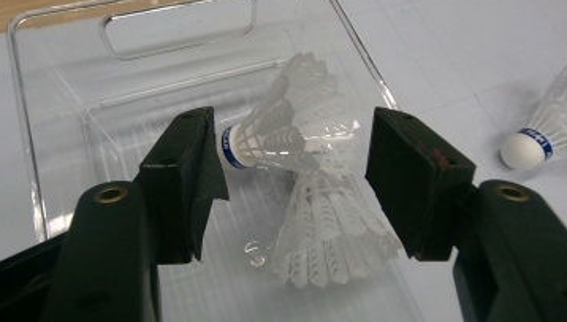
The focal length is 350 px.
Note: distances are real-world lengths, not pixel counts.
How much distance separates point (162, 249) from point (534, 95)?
0.311 metres

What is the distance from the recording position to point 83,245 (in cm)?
6.1

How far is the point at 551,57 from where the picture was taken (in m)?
0.298

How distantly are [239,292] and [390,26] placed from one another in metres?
0.238

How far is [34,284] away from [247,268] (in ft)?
0.457

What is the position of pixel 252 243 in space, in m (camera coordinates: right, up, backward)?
(-0.018, -0.048, -0.202)

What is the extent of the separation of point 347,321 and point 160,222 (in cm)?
14.9

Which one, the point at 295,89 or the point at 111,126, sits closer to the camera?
the point at 295,89

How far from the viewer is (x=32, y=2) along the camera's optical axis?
27.0cm

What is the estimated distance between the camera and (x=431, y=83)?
0.883ft

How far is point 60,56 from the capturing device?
23.3 cm

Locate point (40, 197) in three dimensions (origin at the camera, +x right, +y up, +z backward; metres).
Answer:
(-0.093, -0.014, -0.129)

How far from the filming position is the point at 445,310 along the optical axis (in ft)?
0.665

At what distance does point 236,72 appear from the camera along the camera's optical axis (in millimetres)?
248

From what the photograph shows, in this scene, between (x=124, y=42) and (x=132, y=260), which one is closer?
(x=132, y=260)

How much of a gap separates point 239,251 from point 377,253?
77mm

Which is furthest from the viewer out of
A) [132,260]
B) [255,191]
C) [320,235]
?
[255,191]

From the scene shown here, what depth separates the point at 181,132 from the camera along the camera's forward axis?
0.309 ft

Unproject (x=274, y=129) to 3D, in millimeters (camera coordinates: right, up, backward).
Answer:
(-4, 15, -163)

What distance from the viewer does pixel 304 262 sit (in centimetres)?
19.7

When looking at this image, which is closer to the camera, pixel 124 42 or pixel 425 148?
pixel 425 148

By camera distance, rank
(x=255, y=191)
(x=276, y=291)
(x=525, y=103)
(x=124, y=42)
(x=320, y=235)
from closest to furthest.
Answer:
(x=320, y=235), (x=276, y=291), (x=255, y=191), (x=124, y=42), (x=525, y=103)

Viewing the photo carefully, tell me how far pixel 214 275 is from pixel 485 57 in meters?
0.273
